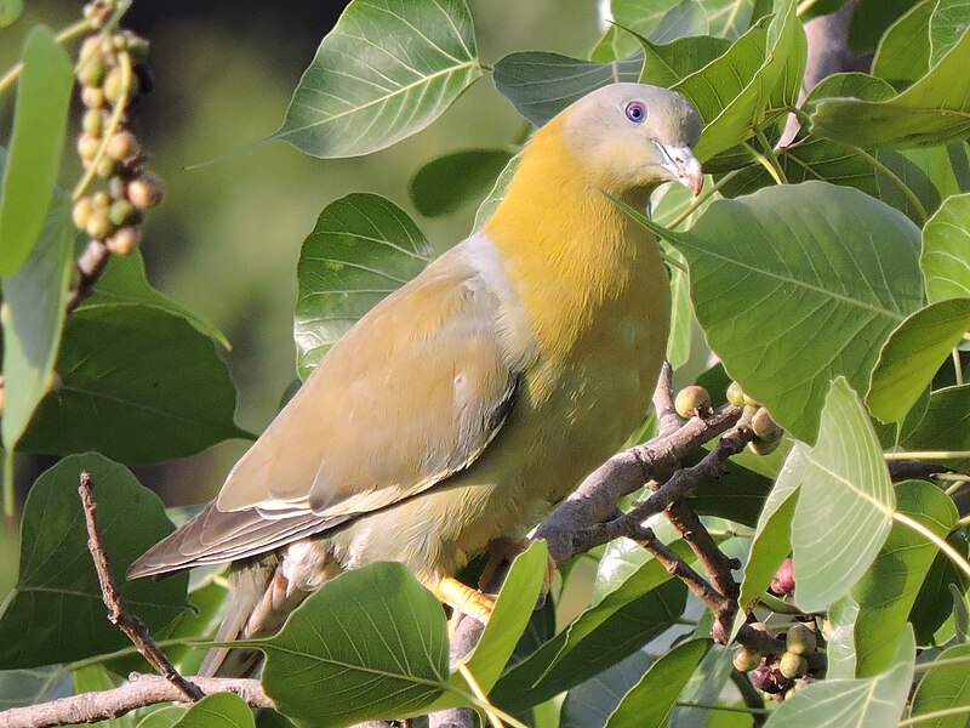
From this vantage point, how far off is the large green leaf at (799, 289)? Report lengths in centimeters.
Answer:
~62.3cm.
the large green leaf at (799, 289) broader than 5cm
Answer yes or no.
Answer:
Yes.
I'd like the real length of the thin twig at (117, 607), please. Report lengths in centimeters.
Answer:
~7.9cm.
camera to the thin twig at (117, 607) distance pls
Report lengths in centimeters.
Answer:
~63.6cm.
